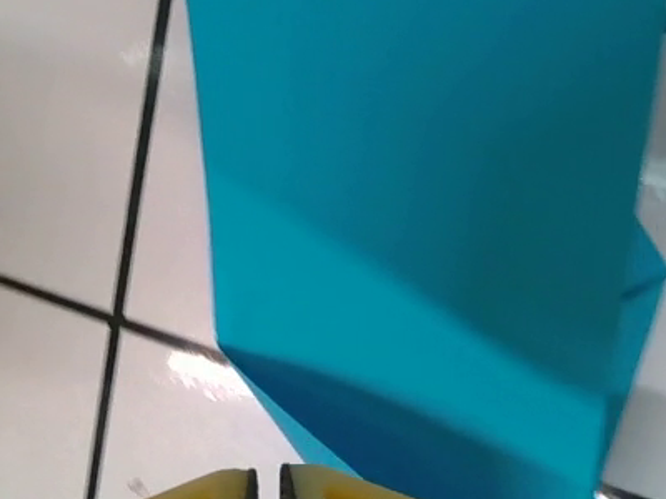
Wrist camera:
**Question:** Please verify whether the lens is less than 30 cm from the point at (x=285, y=283). Yes or no?
**Answer:** Yes

**Question:** Camera-to-point at (x=258, y=183) range?
**Answer:** 14.5 cm

**Question:** Could you estimate how far the point at (x=258, y=328) is from the camera?
**Answer:** 16.2 cm

**Question:** What depth does the camera see the point at (x=300, y=177) at?
**Answer:** 13.9 cm

**Question:** Report the depth value at the point at (x=413, y=401).
**Answer:** 14.3 cm

**Question:** Please tell me the depth of the point at (x=473, y=424) as seen from the camera.
**Answer:** 13.7 cm

**Question:** How far is the point at (x=285, y=283) away from the point at (x=473, y=424)?
**Answer:** 5.0 cm

